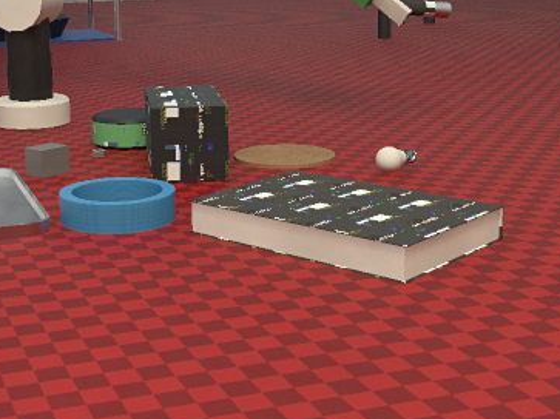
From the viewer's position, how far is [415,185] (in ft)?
3.19

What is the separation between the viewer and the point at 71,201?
2.699ft

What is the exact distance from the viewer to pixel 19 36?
1236mm

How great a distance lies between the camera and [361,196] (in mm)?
828

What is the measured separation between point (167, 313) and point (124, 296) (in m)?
0.04

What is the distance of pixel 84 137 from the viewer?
1208 millimetres

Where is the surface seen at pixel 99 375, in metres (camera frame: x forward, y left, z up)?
(0.555, 0.097, -0.089)

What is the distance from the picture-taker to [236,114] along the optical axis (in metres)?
1.35

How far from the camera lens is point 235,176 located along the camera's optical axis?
1.01m

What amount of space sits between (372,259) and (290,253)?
7.0 cm

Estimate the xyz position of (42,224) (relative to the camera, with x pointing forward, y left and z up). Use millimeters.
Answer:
(814, 188, -12)

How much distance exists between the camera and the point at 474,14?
2855mm
